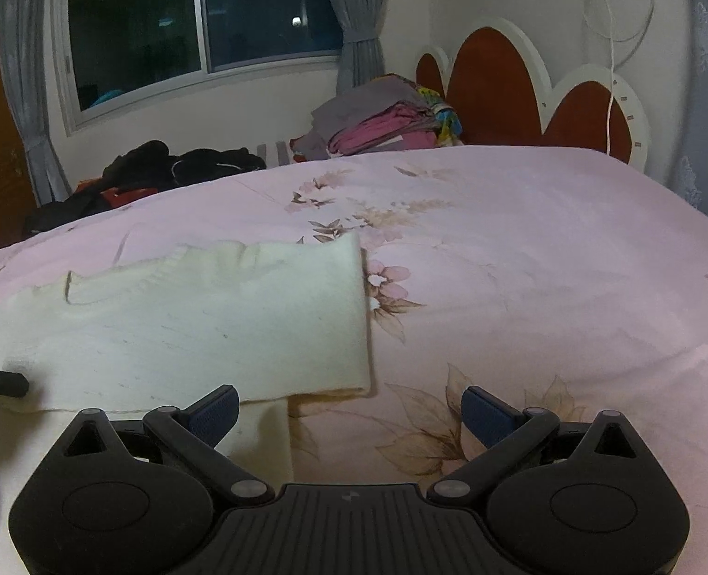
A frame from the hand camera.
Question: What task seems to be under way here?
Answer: A piece of clothing is being folded on a bed.

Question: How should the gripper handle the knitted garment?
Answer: Pinch the edge gently, without stretching it.

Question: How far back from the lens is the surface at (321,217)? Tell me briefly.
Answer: The range from the camera to the surface at (321,217) is 365 mm.

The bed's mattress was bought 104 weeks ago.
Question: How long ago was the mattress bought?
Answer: 104 weeks ago

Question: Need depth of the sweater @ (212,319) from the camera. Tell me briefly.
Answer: The sweater @ (212,319) lies at roughly 239 mm from the camera.

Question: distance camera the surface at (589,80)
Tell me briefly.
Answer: Relative to the camera, the surface at (589,80) sits at a depth of 656 mm.

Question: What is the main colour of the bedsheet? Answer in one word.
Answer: Pink

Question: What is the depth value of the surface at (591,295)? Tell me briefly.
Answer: Looking through the camera, the surface at (591,295) is about 247 mm away.

